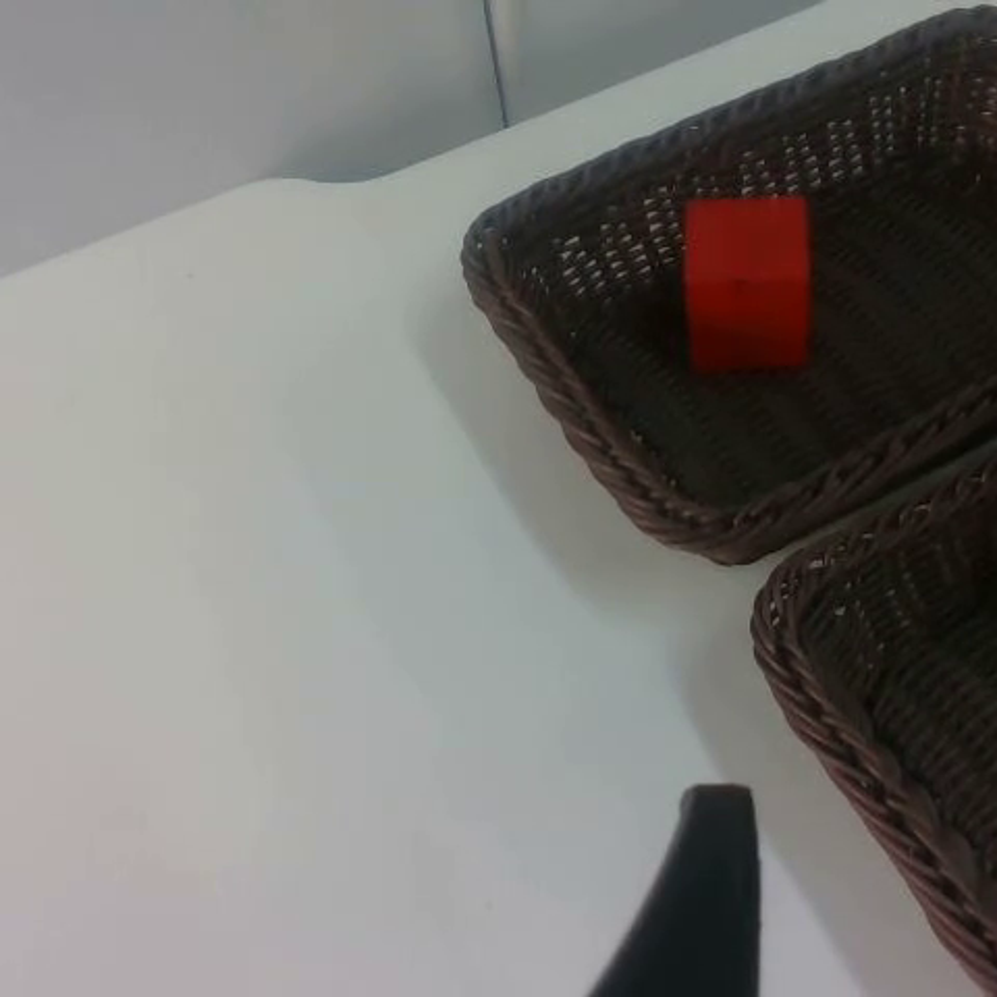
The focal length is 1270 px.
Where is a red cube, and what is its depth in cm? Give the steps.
Pixel: (748, 281)
Edge pixels: (744, 198), (751, 368)
Size in pixels = sqrt((751 - 744)^2 + (368 - 198)^2) = 170 px
Real size ≈ 6.8 cm
Distance from the camera = focal length * real size / size in pixels = 1270 * 6.8 / 170 = 50.8 cm
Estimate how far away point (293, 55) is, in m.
0.591
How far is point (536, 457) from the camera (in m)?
0.536
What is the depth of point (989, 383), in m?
0.463
